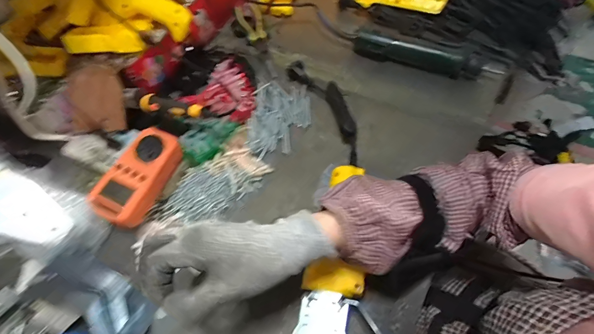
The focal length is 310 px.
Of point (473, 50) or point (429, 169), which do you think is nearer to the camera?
point (429, 169)

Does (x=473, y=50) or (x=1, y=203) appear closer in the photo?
(x=1, y=203)

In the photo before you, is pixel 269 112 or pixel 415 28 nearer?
pixel 269 112

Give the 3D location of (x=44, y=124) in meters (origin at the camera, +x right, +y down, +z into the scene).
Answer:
(-0.361, -0.060, 0.444)

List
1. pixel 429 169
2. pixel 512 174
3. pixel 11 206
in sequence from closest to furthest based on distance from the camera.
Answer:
pixel 512 174
pixel 429 169
pixel 11 206

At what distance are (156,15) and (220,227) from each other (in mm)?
395

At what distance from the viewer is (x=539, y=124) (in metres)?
1.228

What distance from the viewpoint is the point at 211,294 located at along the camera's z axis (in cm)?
24.7

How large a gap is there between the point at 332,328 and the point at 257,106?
13.38 inches

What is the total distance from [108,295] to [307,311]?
8.81 inches

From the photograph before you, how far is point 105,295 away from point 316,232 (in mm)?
260

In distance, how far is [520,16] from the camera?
1.730 feet

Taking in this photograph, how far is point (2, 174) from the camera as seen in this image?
0.356 meters

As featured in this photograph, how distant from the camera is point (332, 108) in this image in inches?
19.57

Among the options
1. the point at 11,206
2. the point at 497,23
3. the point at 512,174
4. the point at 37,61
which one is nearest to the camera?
the point at 512,174

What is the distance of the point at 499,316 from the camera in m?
0.282

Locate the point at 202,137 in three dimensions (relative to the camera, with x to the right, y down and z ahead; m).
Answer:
(-0.137, -0.043, 0.453)

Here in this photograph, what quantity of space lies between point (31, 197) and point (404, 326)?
1.524 feet

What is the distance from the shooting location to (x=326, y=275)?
1.132 feet

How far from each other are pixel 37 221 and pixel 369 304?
0.410 m

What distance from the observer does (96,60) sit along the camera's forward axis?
0.481 metres

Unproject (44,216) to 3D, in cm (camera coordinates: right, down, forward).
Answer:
(-30.5, 5.9, 37.6)

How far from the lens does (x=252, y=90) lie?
51.9cm
